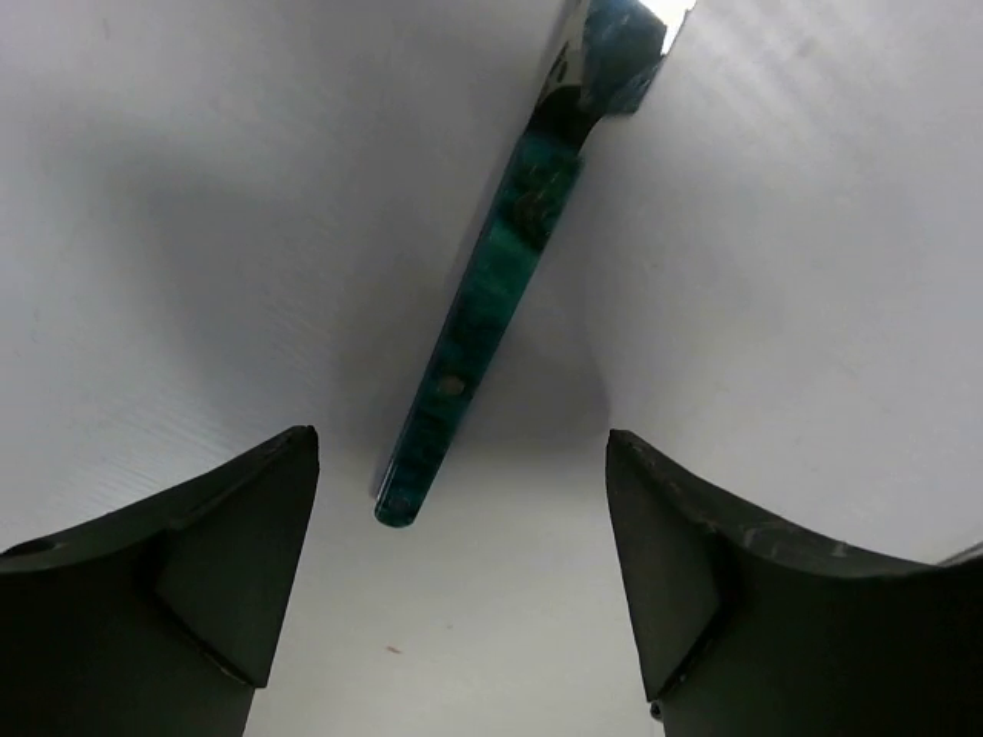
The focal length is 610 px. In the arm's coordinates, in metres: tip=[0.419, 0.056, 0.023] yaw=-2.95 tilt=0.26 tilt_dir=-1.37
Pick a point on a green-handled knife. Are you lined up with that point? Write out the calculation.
Green-handled knife: pixel (476, 307)
Going straight down, the gripper lands at: (458, 433)
Offset right in the image ≈ 0.005 m
Offset up in the image ≈ 0.036 m
Image right, in the arm's axes = (cos(yaw), sin(yaw)) = (cos(-2.95), sin(-2.95)) = (-0.982, -0.190)
Image up, in the arm's axes = (-sin(yaw), cos(yaw)) = (0.190, -0.982)
Move = offset right · image right + offset up · image up = 0.005 · (-0.982, -0.190) + 0.036 · (0.190, -0.982) = (0.002, -0.036) m
Goal = tip + move = (0.419, 0.056) + (0.002, -0.036) = (0.421, 0.020) m
Distance to move = √(0.002² + (-0.036)²) = 0.036 m
Lined up (within 0.02 m)? 0.036 ≥ 0.02, so no
